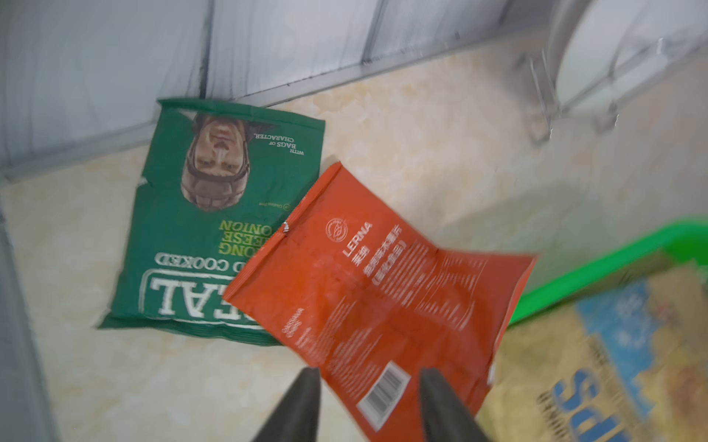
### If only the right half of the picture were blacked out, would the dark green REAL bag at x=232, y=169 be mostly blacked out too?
No.

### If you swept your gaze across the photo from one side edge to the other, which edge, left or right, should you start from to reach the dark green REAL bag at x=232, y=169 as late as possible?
Right.

